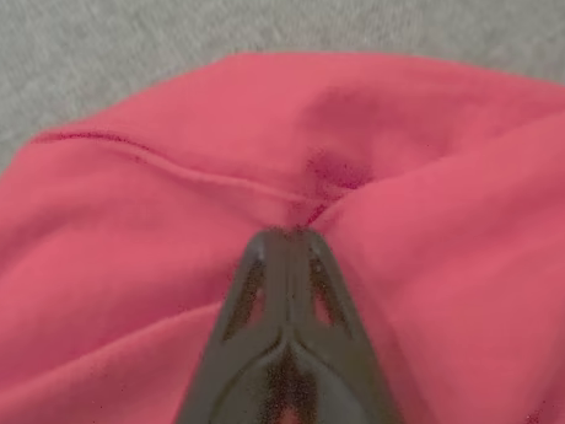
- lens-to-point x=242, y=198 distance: 0.107m
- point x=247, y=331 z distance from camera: 0.080m
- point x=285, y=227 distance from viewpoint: 0.106m
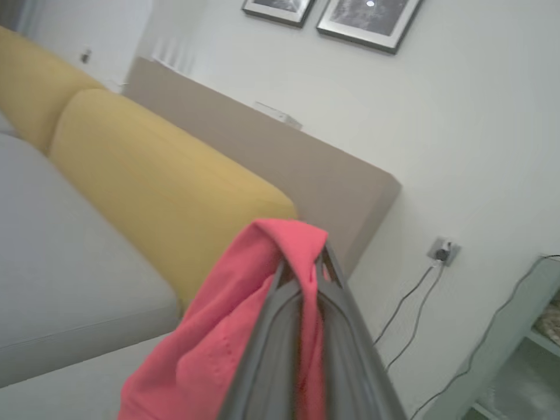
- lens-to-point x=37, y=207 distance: 0.905m
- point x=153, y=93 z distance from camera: 1.464m
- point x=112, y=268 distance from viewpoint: 0.779m
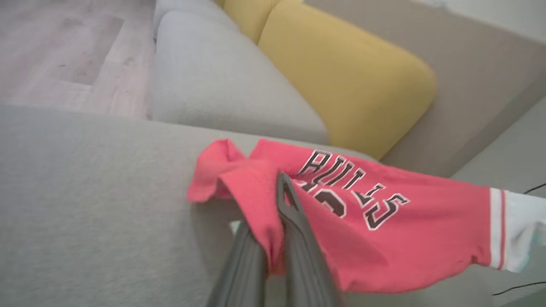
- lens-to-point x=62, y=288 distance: 0.153m
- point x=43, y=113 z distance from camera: 0.273m
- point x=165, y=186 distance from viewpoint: 0.258m
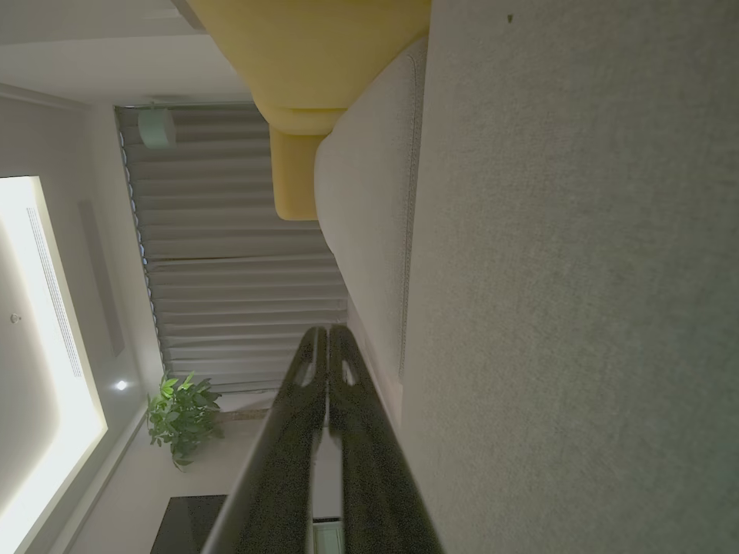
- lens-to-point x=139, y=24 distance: 1.514m
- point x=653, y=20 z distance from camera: 0.129m
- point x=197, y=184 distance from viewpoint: 3.563m
